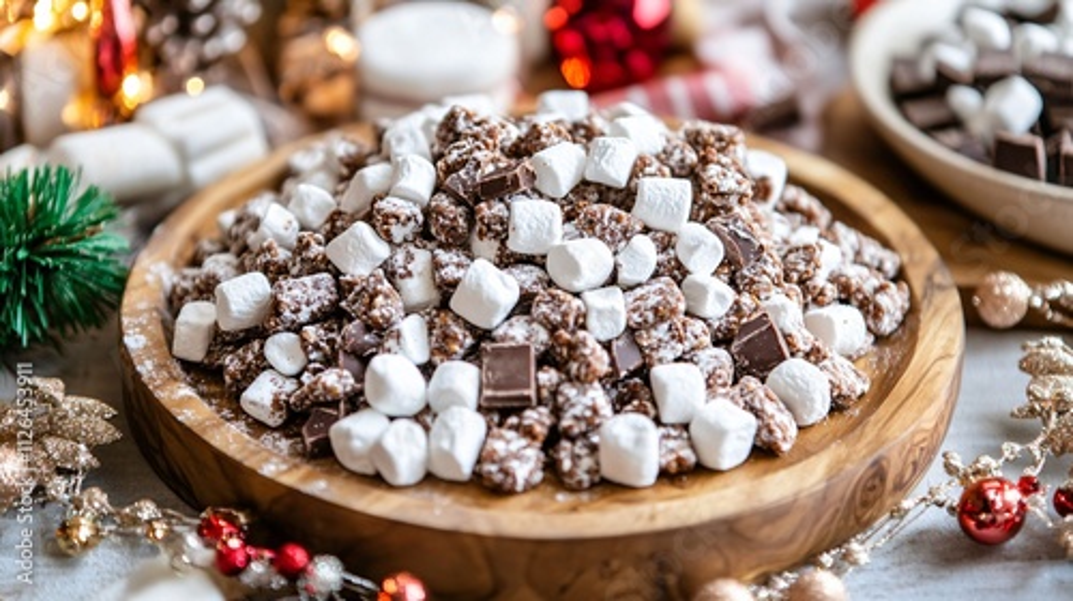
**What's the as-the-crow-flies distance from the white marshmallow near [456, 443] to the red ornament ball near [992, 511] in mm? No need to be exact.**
111

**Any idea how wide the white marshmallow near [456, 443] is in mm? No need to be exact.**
10

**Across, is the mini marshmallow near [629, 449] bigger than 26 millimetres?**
no

